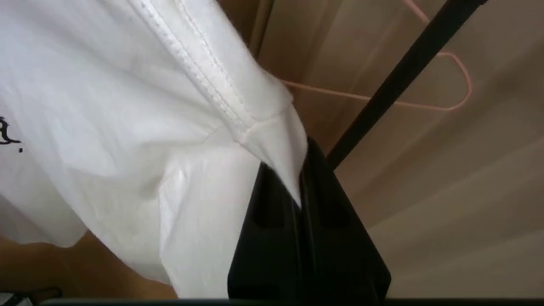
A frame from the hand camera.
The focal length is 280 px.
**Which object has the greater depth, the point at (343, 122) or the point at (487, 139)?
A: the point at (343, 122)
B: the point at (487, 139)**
A

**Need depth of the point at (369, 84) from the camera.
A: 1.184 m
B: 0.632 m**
B

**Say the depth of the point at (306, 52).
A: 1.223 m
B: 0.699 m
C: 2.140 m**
B

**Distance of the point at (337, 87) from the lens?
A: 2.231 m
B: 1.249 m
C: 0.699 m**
C

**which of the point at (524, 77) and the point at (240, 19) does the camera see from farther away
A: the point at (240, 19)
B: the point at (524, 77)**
A

